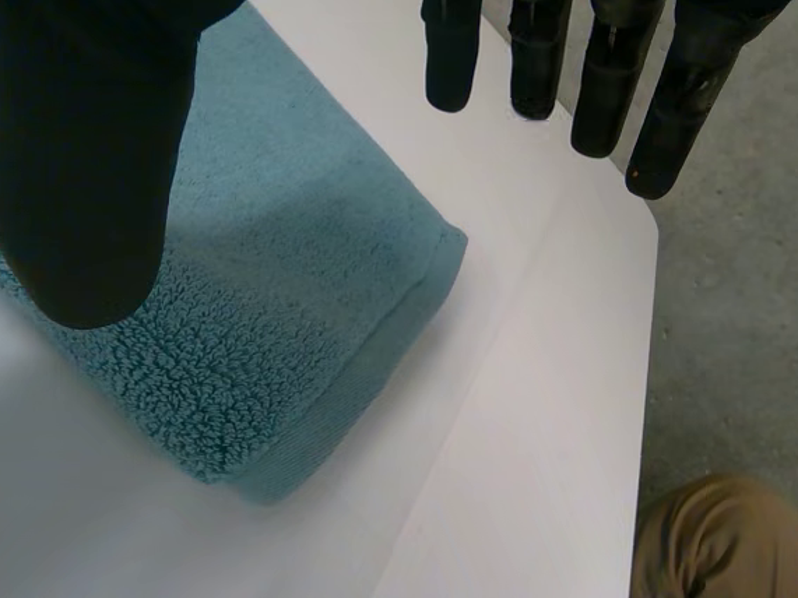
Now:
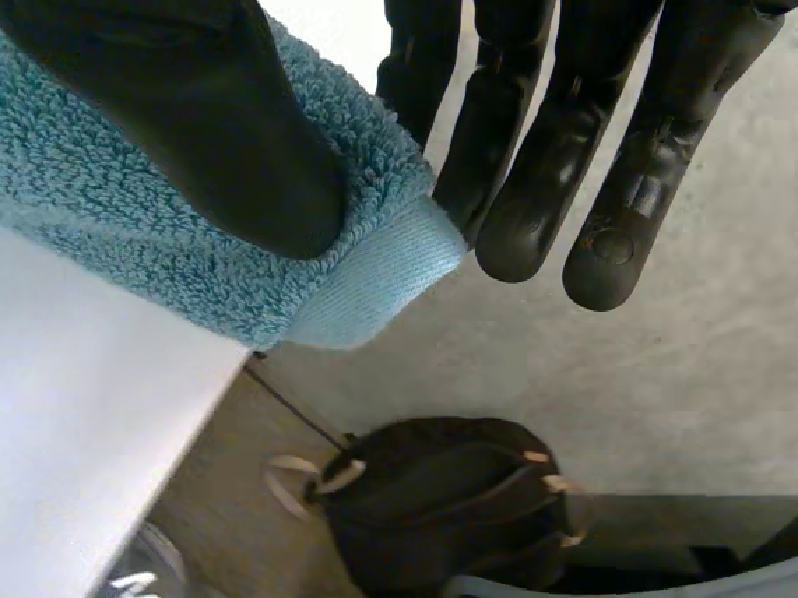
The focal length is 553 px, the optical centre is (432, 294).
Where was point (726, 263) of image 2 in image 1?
out of view
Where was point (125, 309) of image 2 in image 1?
out of view
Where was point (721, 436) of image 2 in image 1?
out of view
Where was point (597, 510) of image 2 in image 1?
out of view
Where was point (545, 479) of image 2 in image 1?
out of view
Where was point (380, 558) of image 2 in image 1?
out of view
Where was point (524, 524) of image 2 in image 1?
out of view
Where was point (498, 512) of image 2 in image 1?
out of view
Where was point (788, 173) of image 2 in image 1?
out of view
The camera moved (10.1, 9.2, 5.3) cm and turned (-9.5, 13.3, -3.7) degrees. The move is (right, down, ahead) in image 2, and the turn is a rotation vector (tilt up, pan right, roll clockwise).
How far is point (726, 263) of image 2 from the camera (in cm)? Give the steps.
Same point in image 1: out of view, so can't triangulate
Depth by eye ~ 71.6 cm
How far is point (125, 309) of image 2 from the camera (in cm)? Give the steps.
Same point in image 1: out of view, so can't triangulate
Depth by eye ~ 20.6 cm
